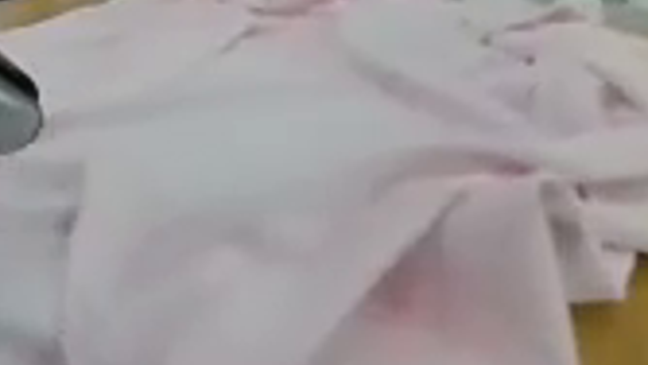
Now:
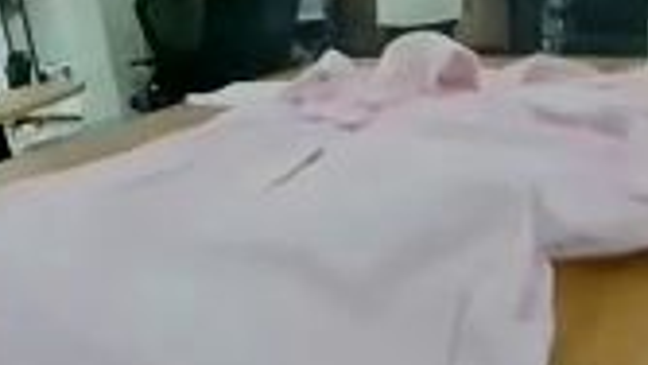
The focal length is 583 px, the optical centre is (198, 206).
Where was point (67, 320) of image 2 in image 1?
[119, 150]
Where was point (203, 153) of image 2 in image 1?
[131, 25]
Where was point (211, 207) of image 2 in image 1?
[180, 65]
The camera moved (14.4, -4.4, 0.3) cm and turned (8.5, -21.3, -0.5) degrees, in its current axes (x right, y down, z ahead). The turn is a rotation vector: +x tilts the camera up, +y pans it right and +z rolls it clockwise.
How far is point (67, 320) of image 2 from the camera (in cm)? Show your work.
In image 1: (119, 150)
Lens distortion: small
Corrected for the turn = (119, 150) rotated by (-8.5, 21.3, 0.5) degrees = (339, 238)
Shift in x = 339 - 67 = 272 px
Pixels from centre = 339 - 198 = 141 px
Depth = (focal length * move right - pixels from centre * move ahead) / shift = (583 * 14.4 - 141 * 0.3) / 272 = (8395.2 - 42.3) / 272 = 8352.9 / 272 = 30.7 cm
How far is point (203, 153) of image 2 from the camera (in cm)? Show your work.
In image 1: (131, 25)
Lens distortion: small
Corrected for the turn = (131, 25) rotated by (-8.5, 21.3, 0.5) degrees = (352, 114)
Shift in x = 352 - 203 = 149 px
Pixels from centre = 352 - 198 = 154 px
Depth = (focal length * move right - pixels from centre * move ahead) / shift = (583 * 14.4 - 154 * 0.3) / 149 = (8395.2 - 46.2) / 149 = 8349 / 149 = 56.0 cm
